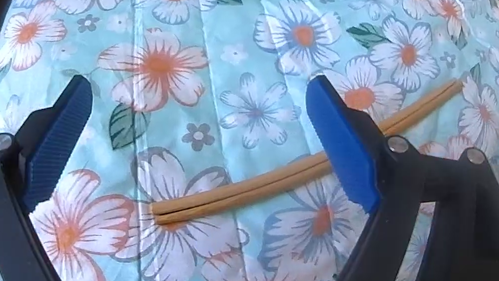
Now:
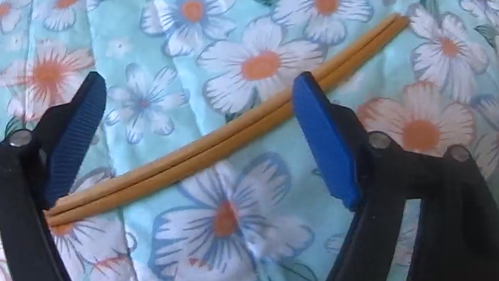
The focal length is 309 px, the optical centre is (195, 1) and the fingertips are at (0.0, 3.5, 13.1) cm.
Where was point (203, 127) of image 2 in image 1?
[311, 142]
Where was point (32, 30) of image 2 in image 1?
[138, 14]
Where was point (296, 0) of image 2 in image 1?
[388, 48]
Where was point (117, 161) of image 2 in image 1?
[231, 162]
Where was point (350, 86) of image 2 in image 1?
[417, 129]
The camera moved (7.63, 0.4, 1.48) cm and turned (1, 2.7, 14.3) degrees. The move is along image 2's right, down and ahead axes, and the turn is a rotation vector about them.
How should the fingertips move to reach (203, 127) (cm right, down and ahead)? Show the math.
Match in image 1: (311, 142)
Lens distortion: too large to triangulate
Estimated depth ≈ 14.7 cm
Right of the camera ≈ 0.4 cm
Down from the camera ≈ 6.4 cm
Offset = (right, down, depth) − fingertips = (0.4, 6.4, 14.7) − (0.0, 3.5, 13.1) = (0.4, 2.9, 1.6) cm
Is that point where the fingertips would close? no
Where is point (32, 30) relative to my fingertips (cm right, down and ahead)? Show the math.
Match in image 1: (138, 14)
Lens distortion: too large to triangulate
Estimated depth ≈ 21.4 cm
Right of the camera ≈ -12.7 cm
Down from the camera ≈ 2.2 cm
Offset = (right, down, depth) − fingertips = (-12.7, 2.2, 21.4) − (0.0, 3.5, 13.1) = (-12.7, -1.3, 8.3) cm
Is that point where the fingertips would close? no
